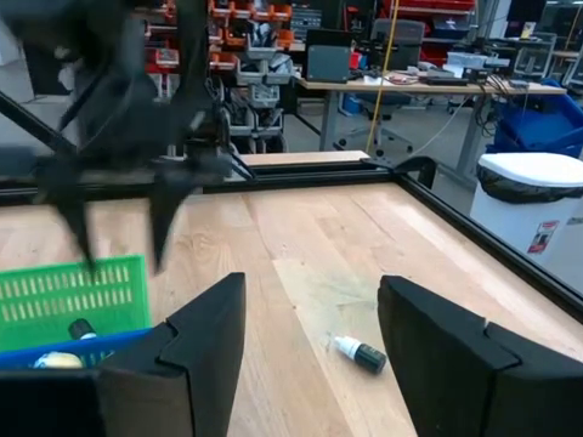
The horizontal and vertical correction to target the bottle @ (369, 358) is seventy-five millimetres to the right and one hundred eighty-two millimetres down.
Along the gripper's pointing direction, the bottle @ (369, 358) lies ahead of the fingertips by one hundred eighty-seven millimetres.
